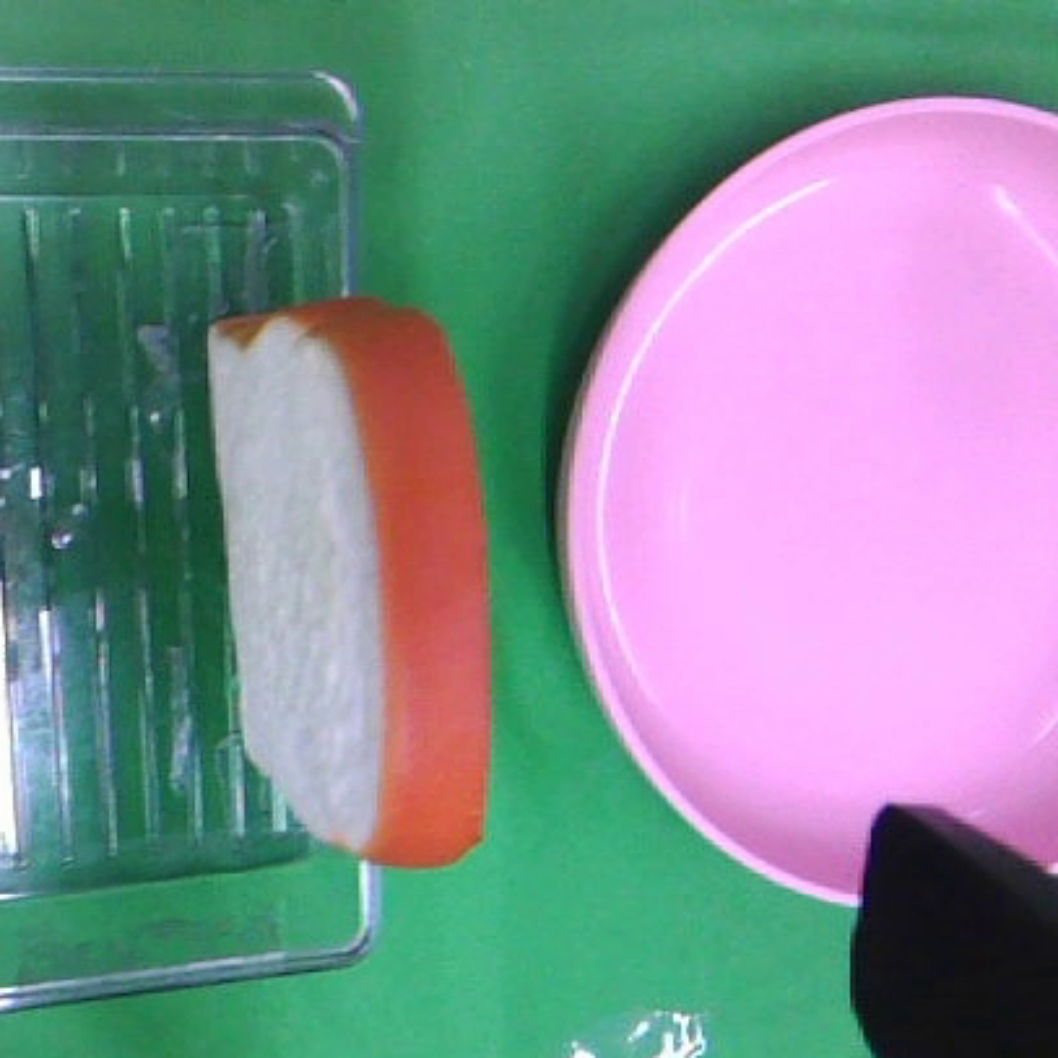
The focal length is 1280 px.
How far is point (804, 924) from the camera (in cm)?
37.4
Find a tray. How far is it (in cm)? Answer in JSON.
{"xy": [11, 248], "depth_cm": 31.0}
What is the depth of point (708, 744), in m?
0.35
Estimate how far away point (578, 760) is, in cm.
35.4
